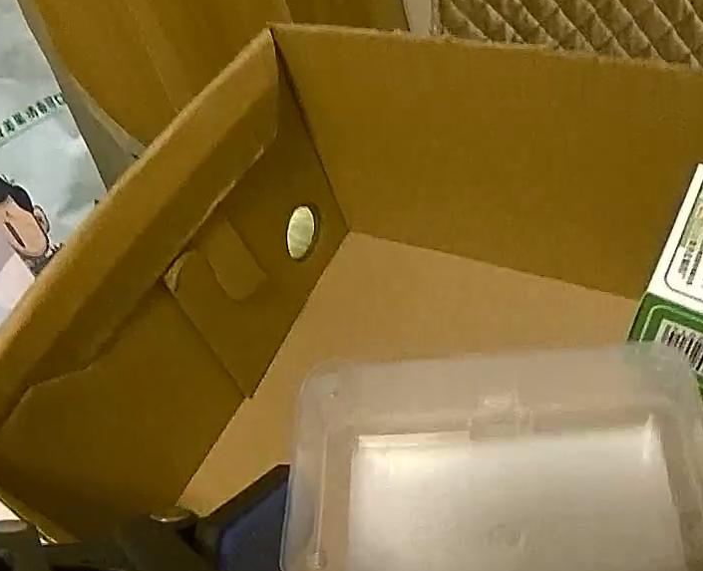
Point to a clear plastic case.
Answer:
[504, 492]

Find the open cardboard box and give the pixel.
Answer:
(511, 130)

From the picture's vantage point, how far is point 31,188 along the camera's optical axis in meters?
0.317

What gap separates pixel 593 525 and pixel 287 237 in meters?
0.248

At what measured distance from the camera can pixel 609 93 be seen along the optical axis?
0.772ft

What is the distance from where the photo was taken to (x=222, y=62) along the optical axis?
0.636 meters

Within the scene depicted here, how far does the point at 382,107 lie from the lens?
30.2 cm

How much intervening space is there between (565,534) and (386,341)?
22.3 cm

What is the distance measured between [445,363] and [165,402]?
0.178 m

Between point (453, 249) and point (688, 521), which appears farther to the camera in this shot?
point (453, 249)

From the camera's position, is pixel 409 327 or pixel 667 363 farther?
pixel 409 327

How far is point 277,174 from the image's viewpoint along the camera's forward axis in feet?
1.071

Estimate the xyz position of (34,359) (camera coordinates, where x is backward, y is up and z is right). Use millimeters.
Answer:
(-235, -24, -108)

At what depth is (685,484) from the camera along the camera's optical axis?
119 mm

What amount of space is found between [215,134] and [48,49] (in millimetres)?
76

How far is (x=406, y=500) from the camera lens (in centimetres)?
13.1

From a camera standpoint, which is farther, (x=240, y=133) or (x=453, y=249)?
(x=453, y=249)

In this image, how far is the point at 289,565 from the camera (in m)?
0.126

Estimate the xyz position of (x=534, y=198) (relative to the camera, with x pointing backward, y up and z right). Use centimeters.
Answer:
(-29.8, 3.6, 7.5)
